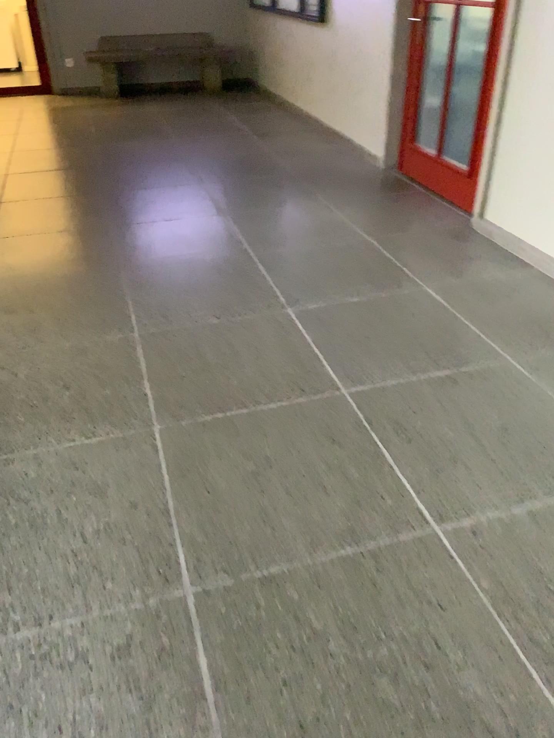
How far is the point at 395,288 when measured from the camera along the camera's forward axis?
2953mm

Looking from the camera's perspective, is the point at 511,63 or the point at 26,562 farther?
the point at 511,63

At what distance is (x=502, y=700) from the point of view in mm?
1288

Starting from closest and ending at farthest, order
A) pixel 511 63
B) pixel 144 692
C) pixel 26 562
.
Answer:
pixel 144 692
pixel 26 562
pixel 511 63

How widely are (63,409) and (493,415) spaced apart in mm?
1498

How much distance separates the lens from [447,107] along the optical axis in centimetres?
377

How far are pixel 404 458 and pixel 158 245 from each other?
2091mm

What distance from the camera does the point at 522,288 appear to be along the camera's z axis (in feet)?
9.64

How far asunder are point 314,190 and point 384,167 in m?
0.69

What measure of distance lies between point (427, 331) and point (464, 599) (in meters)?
1.32

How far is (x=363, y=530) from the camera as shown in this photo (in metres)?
1.69

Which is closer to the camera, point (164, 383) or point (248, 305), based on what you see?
point (164, 383)

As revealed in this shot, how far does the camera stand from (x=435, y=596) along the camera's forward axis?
1.51m

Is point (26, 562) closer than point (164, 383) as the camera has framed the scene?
Yes

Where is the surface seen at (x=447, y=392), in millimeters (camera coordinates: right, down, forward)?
(621, 113, 2225)

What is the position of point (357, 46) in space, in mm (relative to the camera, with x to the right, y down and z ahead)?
(652, -2507, 4883)

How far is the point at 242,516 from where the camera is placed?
5.71ft

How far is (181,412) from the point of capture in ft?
7.05

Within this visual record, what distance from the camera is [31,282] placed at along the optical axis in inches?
121

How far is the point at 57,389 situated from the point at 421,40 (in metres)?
3.30

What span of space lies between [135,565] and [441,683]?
0.79m

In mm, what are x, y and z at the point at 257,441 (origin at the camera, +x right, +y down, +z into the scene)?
(-62, 263, 2018)

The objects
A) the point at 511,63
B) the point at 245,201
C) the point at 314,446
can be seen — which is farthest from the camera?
the point at 245,201
